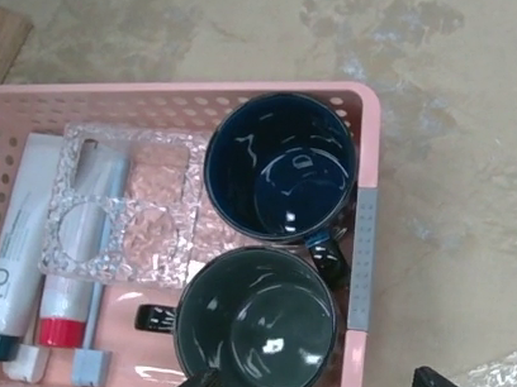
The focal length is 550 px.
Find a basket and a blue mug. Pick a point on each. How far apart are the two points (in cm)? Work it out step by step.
Basket: at (0, 111), depth ≈ 39.5 cm
Blue mug: at (280, 161), depth ≈ 36.7 cm
Offset across the image ≈ 20.9 cm
Depth offset = 39.5 − 36.7 = 2.8 cm
Distance = √(offset across the image² + depth offset²) = √(20.9² + 2.8²) = 21.1 cm
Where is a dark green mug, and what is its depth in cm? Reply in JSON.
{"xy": [254, 320], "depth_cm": 33.5}
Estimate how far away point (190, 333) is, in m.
0.309
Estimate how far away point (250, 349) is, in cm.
32.8
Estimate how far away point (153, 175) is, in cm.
37.7
